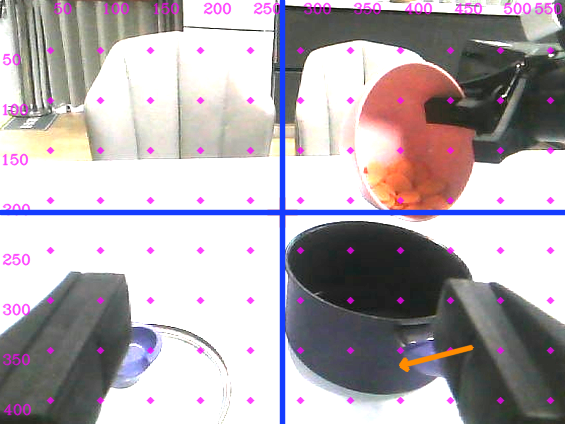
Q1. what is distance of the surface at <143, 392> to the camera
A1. Estimated at 0.427 m.

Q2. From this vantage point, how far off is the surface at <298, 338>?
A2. Around 0.456 m.

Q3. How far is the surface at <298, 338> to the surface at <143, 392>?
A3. 0.140 m or so.

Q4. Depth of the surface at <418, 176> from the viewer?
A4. Somewhere near 0.450 m.

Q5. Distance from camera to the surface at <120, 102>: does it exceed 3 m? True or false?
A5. false

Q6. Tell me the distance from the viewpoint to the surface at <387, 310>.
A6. It's about 0.537 m away.

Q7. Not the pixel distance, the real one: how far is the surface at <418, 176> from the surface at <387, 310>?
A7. About 0.163 m.

